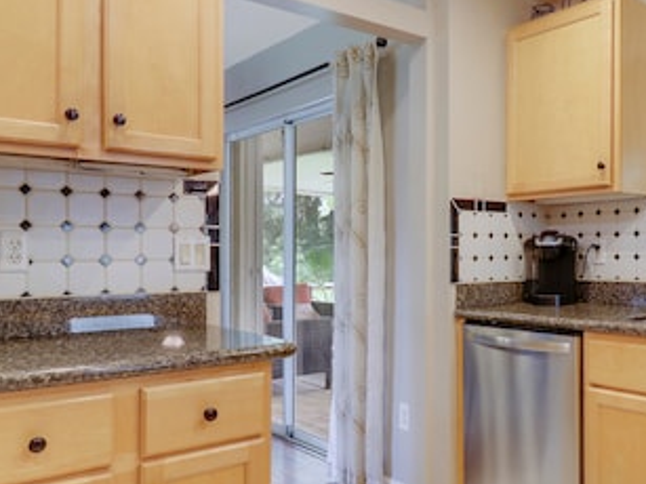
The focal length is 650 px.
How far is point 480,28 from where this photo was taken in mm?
2874

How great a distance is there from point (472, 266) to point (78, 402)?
69.5 inches

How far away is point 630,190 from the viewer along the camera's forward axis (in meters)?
2.53

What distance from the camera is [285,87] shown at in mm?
4139

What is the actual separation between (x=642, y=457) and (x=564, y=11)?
184 cm

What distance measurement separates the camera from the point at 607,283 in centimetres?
283

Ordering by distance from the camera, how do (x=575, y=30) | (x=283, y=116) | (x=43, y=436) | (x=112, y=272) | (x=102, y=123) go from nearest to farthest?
1. (x=43, y=436)
2. (x=102, y=123)
3. (x=112, y=272)
4. (x=575, y=30)
5. (x=283, y=116)

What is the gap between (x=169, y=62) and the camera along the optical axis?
6.40 ft

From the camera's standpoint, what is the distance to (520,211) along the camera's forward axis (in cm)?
304

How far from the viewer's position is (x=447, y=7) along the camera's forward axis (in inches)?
109

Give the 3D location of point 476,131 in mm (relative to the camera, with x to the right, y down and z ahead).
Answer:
(708, -508, 2875)

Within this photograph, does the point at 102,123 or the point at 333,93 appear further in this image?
the point at 333,93

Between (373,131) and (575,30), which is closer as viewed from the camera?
(575,30)

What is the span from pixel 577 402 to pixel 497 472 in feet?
1.71

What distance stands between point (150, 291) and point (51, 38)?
2.74 ft

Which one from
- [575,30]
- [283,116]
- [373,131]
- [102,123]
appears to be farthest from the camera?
[283,116]

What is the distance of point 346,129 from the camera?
3374 millimetres

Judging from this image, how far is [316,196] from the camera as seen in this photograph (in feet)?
13.6

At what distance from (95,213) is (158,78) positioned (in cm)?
52

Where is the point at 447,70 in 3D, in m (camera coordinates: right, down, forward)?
(0.55, -0.76, 2.79)

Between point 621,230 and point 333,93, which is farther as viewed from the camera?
point 333,93

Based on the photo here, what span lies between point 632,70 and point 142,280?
81.6 inches

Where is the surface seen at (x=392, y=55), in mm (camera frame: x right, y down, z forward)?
(349, -912, 3134)
